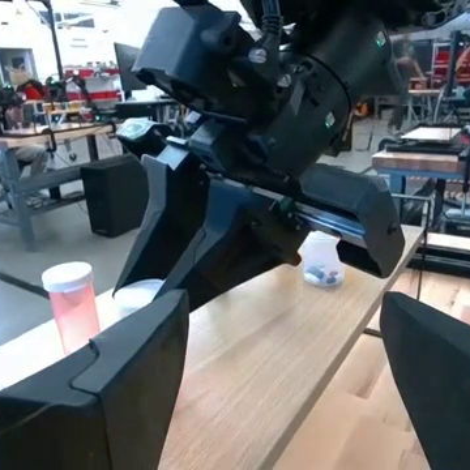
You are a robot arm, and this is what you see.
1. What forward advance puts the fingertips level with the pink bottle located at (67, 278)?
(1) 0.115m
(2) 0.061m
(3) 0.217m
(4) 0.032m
(1) 0.115m
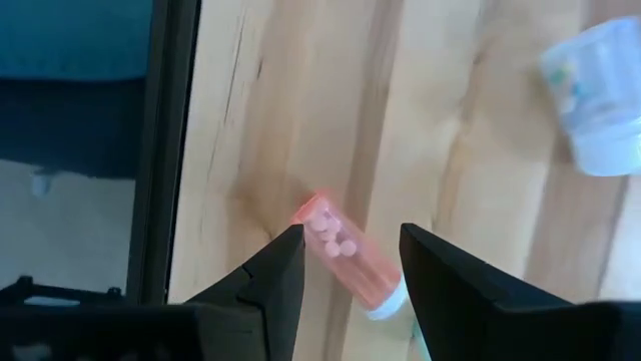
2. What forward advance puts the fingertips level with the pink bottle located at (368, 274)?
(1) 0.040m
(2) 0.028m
(1) 0.040m
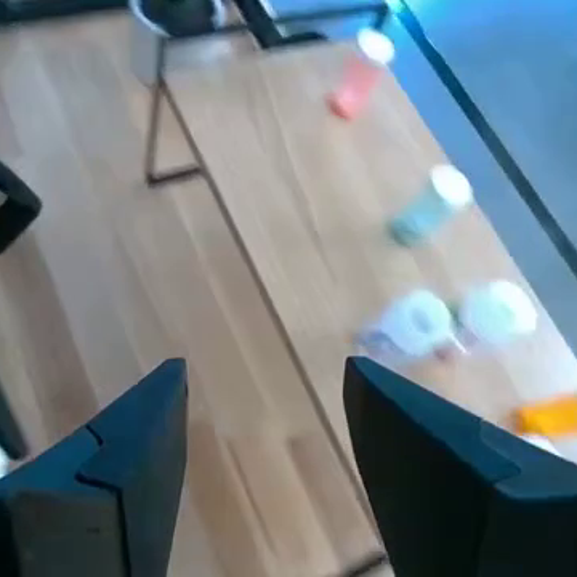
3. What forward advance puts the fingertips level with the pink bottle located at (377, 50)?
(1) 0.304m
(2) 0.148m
(1) 0.304m
